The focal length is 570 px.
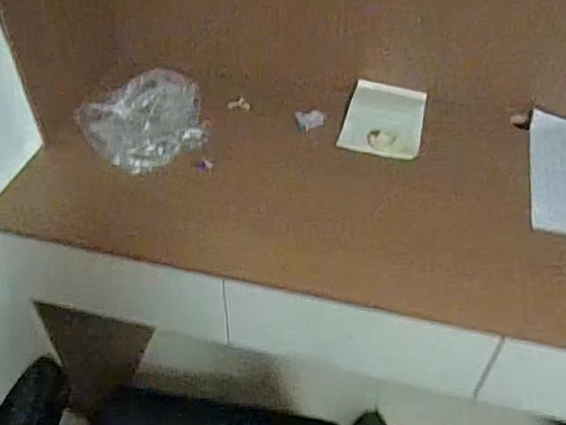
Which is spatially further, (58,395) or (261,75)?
(261,75)

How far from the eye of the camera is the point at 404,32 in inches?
41.83

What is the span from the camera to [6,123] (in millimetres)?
891

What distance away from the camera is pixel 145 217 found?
84.5 centimetres

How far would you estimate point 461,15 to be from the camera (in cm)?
104.4

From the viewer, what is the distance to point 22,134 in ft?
3.022

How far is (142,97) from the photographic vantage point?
3.286ft

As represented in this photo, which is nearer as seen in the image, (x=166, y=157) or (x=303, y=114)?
(x=166, y=157)

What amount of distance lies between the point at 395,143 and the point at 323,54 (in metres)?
0.265

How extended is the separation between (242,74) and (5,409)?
27.95 inches

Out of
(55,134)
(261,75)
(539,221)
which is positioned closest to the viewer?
(539,221)

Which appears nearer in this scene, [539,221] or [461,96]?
[539,221]

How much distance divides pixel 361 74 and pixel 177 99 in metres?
0.356

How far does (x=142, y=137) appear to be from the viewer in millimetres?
929

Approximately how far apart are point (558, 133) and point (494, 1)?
259 mm

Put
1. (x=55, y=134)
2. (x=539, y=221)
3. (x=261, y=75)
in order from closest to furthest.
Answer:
(x=539, y=221) → (x=55, y=134) → (x=261, y=75)

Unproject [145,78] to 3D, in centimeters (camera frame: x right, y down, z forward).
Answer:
(-25.0, -24.3, 102.8)

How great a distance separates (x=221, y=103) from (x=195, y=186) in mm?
216

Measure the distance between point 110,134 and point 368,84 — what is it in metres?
0.471

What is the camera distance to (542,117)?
1.016 meters

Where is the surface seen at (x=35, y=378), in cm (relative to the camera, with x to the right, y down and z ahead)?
(-36.8, 24.7, 84.0)

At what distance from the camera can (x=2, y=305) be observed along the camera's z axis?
3.006 feet

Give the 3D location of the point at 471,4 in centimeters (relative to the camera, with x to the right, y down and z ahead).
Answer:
(33.6, -37.2, 103.4)
